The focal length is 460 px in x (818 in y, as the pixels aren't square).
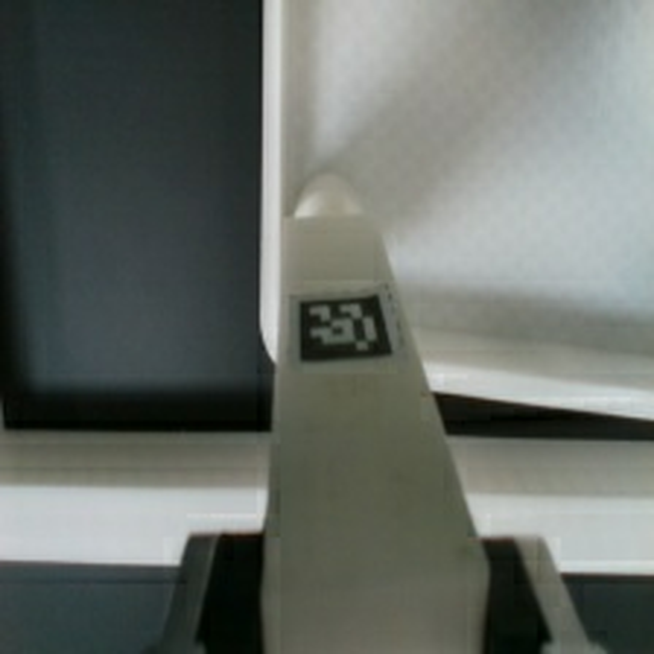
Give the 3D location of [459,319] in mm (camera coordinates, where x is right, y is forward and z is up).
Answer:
(56, 202, 1)

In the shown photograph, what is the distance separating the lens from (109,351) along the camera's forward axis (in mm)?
212

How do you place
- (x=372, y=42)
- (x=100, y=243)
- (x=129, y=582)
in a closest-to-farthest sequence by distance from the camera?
(x=372, y=42) < (x=100, y=243) < (x=129, y=582)

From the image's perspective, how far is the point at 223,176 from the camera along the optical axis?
19.7cm

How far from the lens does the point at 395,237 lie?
0.196 m

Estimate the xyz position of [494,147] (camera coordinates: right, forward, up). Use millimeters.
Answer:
(67, 189, 40)

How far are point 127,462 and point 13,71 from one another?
10.3cm

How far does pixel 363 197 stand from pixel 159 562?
12.2cm

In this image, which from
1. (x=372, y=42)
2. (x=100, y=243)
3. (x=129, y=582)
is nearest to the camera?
(x=372, y=42)

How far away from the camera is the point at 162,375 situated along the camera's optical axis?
0.214 m

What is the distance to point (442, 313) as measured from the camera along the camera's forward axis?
0.202 metres

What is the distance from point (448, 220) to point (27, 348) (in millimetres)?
192

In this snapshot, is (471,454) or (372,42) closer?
(372,42)

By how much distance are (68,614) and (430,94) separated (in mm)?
229

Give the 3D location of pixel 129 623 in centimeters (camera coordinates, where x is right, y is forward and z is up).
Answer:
(-10.4, 23.9, -8.8)

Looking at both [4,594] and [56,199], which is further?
[4,594]

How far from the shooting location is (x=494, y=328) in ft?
0.664

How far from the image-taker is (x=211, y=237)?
7.95 inches

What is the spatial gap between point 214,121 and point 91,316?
0.077 meters

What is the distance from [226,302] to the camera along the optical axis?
0.680 feet

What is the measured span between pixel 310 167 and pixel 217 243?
1.82 inches

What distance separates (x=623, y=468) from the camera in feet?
0.647

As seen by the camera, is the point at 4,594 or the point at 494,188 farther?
the point at 4,594
